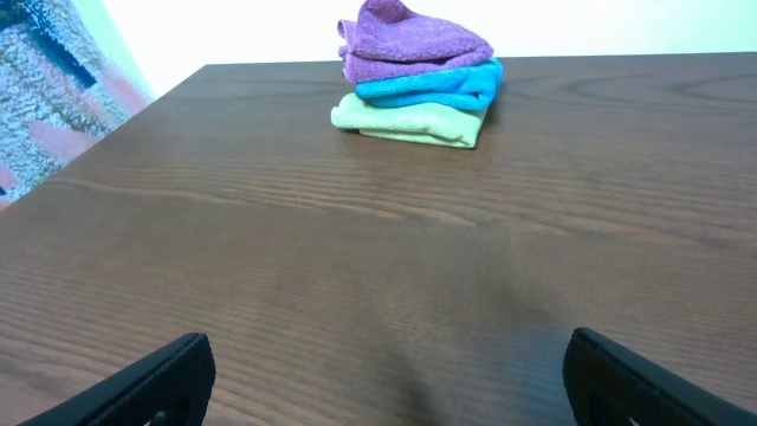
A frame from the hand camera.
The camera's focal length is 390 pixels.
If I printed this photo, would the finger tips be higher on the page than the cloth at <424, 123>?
No.
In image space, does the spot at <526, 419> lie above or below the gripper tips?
Below.
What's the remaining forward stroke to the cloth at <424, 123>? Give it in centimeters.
Approx. 31.5 centimeters.
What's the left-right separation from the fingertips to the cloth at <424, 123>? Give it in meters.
0.043 meters to the right.
